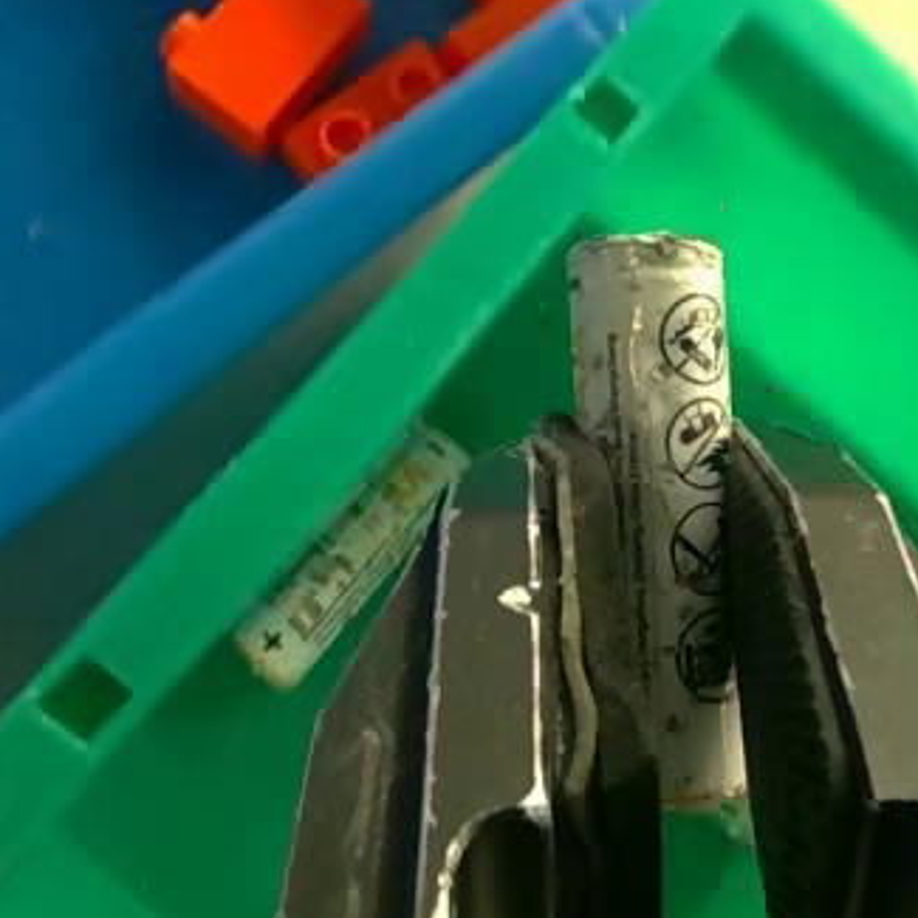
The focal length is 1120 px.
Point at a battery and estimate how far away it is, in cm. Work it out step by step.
Pixel: (648, 303)
Endpoints: (643, 235), (677, 807)
Span in pixels = √((677 − 643)² + (807 − 235)²) = 573 px
True span ≈ 4.6 cm
Distance from the camera = focal length × true span ÷ span in pixels = 1120 × 4.6 ÷ 573 = 9.0 cm
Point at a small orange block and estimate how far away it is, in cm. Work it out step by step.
Pixel: (247, 63)
Endpoints: (218, 5), (319, 87)
Span in pixels = √((319 − 218)² + (87 − 5)²) = 130 px
True span ≈ 2.1 cm
Distance from the camera = focal length × true span ÷ span in pixels = 1120 × 2.1 ÷ 130 = 18.1 cm
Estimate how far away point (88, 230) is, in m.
0.185
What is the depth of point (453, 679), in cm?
6.2
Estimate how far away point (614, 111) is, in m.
0.131
